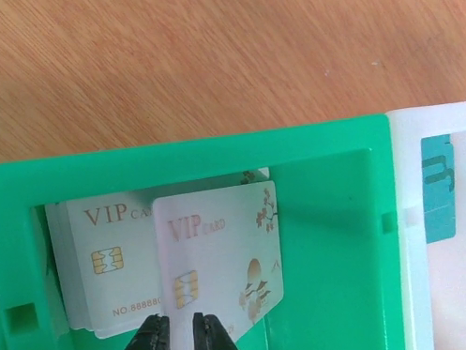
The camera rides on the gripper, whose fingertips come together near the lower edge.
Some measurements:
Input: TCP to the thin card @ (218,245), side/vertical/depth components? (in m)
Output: Looks like 0.01 m to the right, 0.00 m up and 0.04 m forward.
